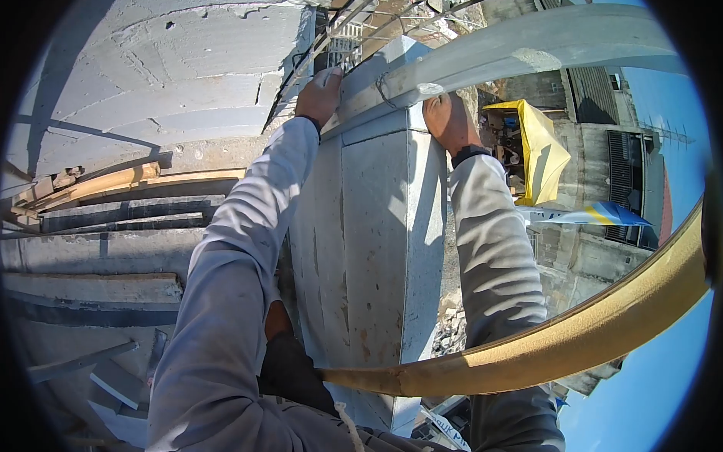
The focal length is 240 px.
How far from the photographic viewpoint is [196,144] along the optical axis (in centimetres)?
77.2

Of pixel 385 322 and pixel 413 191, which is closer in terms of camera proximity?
pixel 413 191

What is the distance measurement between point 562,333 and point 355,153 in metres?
0.382

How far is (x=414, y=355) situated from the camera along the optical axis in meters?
0.352

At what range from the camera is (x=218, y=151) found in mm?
827

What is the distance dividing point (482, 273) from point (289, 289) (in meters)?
0.991

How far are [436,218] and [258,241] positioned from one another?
0.762ft

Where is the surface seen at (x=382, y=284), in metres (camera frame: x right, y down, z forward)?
(0.033, 0.093, 0.367)

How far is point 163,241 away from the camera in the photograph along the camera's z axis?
56.9cm

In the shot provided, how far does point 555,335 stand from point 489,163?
0.199 m

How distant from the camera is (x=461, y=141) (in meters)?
0.250

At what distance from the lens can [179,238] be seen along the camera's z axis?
1.961 feet

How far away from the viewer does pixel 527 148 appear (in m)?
5.640

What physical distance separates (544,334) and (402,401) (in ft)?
1.280

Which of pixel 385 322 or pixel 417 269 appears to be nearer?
pixel 417 269

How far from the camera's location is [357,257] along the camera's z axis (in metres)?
0.435

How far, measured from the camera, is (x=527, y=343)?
117 millimetres

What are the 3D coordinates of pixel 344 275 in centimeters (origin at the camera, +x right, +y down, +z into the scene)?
(-3.7, 10.7, 50.1)

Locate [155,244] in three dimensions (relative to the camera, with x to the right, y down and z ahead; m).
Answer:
(-0.682, 0.057, 0.557)

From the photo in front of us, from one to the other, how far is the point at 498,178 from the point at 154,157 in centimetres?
115.6
